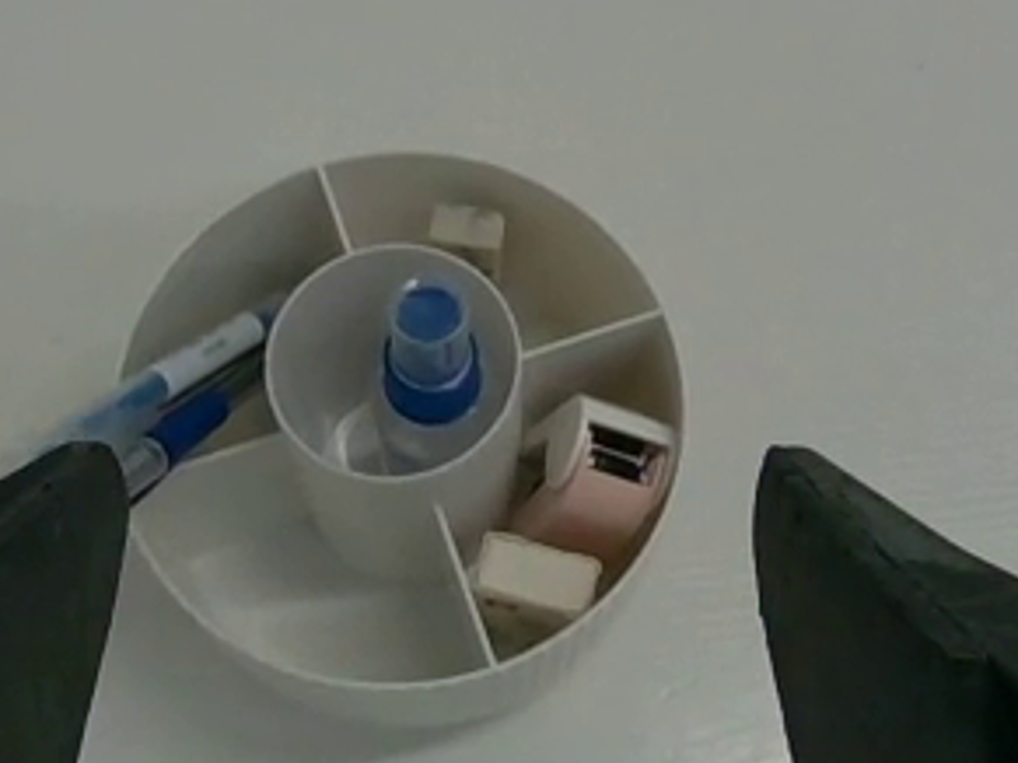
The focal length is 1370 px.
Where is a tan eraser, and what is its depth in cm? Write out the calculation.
Pixel: (526, 579)
Opposite edges: (473, 579), (584, 612)
Apparent size = sqrt((584 - 473)^2 + (612 - 579)^2) = 116 px
True size ≈ 2.8 cm
Distance from the camera = focal length * true size / apparent size = 1370 * 2.8 / 116 = 33.1 cm
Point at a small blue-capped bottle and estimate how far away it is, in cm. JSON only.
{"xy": [428, 362], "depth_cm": 29.3}
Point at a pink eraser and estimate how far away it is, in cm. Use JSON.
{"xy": [596, 470], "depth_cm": 34.2}
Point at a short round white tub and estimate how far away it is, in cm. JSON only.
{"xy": [295, 614], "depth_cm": 41.7}
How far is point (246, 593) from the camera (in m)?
0.415
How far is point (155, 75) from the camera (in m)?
0.507
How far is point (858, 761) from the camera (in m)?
0.109
